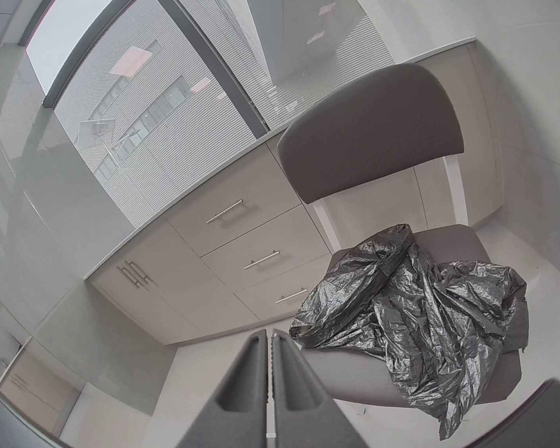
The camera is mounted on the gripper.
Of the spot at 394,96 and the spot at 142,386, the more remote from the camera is the spot at 142,386.
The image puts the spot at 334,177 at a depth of 451 mm.
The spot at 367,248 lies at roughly 461 mm from the camera.
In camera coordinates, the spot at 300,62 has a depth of 829 mm.
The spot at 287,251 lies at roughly 737 mm from the camera.
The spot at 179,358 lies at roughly 1108 mm from the camera.
